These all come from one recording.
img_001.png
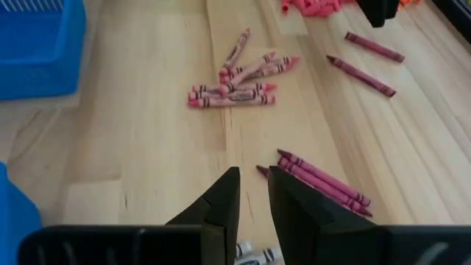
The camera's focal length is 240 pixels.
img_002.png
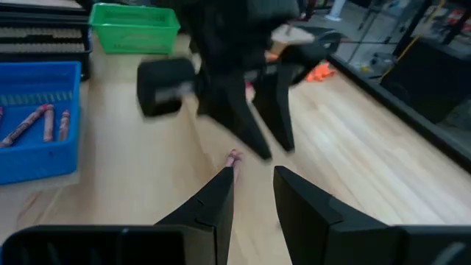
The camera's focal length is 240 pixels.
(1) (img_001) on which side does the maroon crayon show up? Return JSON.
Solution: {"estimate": "right"}
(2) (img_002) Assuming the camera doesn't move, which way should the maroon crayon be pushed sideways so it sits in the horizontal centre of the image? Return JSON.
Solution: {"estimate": "right"}
